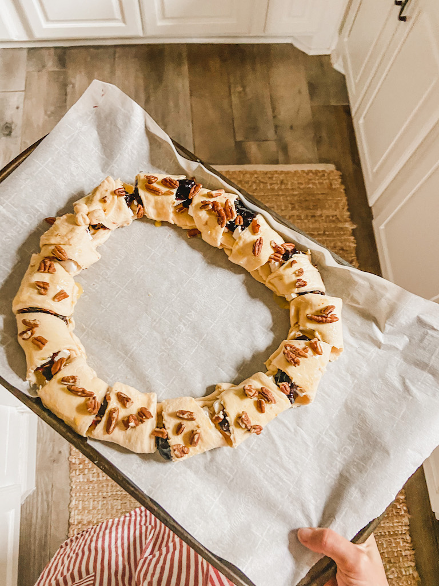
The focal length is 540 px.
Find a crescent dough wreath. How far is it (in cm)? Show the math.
Pixel: (180, 412)
Edge pixels: (15, 301), (342, 344)
Apparent size = √((342 − 15)² + (344 − 301)²) = 330 px
Physical size ≈ 32.0 cm
Depth = focal length × physical size / apparent size = 540 × 32.0 / 330 = 52.4 cm
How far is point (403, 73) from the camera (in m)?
0.639
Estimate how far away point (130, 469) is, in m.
0.504
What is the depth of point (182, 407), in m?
0.512
